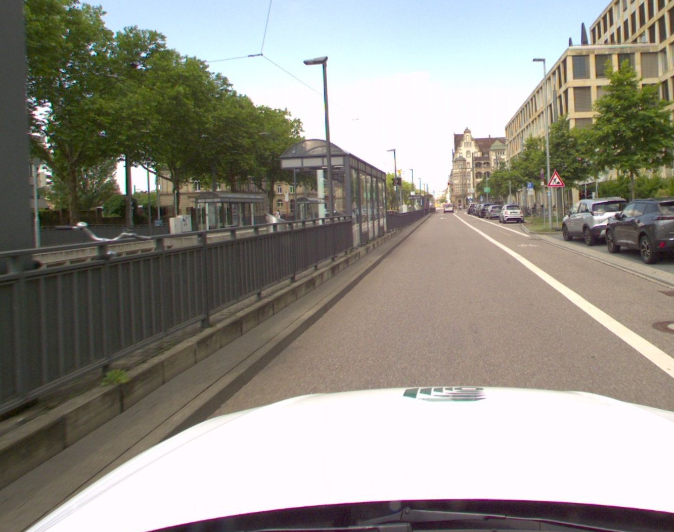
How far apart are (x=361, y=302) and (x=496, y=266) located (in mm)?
5098

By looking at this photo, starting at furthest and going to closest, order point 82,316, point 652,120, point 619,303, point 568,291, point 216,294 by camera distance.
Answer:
point 652,120
point 568,291
point 619,303
point 216,294
point 82,316

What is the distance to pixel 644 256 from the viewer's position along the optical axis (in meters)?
10.6

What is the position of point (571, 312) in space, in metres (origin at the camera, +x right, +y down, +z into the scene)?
(3.27, 0.67, 6.46)

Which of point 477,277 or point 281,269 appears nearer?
point 281,269

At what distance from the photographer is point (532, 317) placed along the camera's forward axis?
6.29 m

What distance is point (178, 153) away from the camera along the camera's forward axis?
2299 inches

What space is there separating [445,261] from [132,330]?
987 cm

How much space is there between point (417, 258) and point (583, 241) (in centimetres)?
749

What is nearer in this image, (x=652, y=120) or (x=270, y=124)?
(x=652, y=120)

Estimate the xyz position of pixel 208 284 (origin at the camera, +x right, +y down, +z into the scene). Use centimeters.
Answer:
(-124, 16, 540)

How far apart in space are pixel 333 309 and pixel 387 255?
7470 millimetres

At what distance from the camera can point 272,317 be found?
649 cm

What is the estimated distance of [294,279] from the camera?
26.7 feet

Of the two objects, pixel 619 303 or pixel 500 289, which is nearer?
pixel 619 303

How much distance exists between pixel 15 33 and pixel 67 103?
36007 millimetres

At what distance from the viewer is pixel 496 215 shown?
4650cm

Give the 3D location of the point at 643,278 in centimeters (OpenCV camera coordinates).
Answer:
(624, 30, 910)

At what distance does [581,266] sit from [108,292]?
33.7 ft

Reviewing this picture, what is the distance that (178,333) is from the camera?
509cm

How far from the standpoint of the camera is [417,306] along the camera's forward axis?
739cm

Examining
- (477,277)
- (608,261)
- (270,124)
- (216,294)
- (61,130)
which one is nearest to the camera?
(216,294)

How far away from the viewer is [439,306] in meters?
7.32
